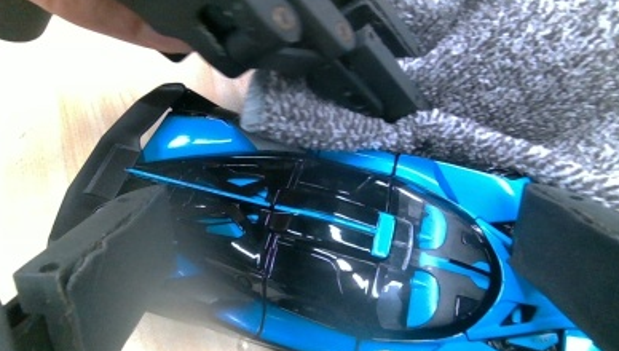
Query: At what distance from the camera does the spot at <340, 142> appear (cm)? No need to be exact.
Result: 10 centimeters
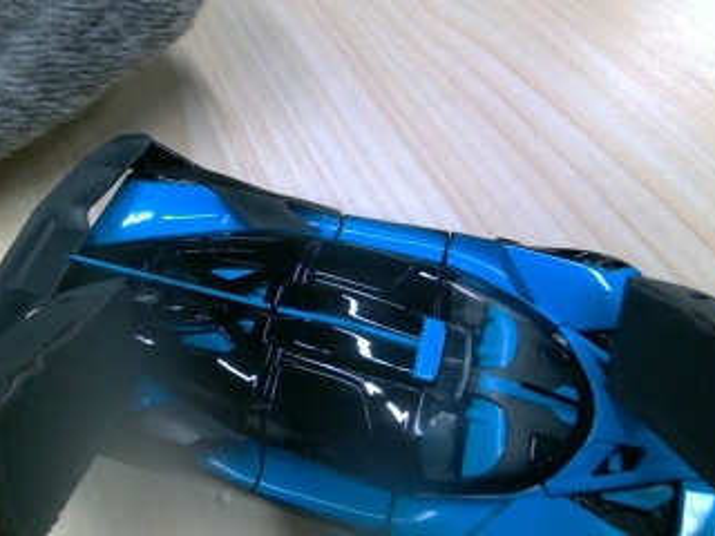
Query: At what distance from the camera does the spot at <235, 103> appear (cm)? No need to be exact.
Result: 16 centimeters
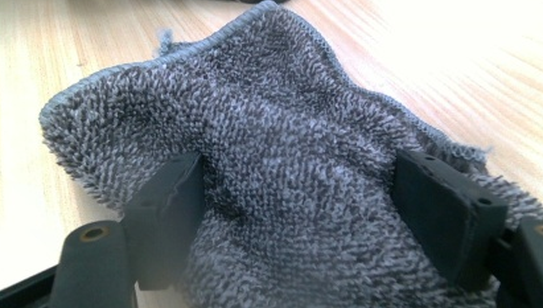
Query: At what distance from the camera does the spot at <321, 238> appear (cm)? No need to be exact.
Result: 8 centimeters
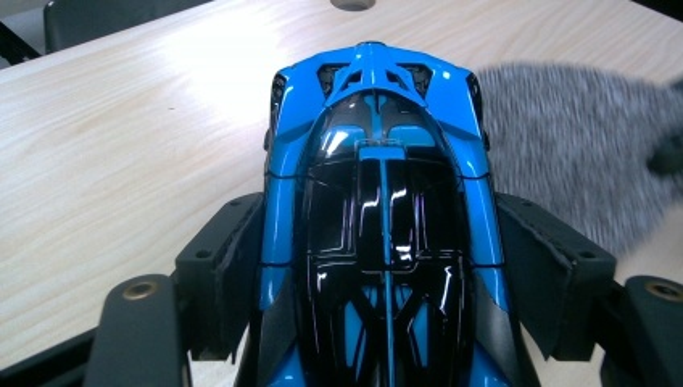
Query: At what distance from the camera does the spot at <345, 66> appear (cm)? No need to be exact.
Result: 11 centimeters
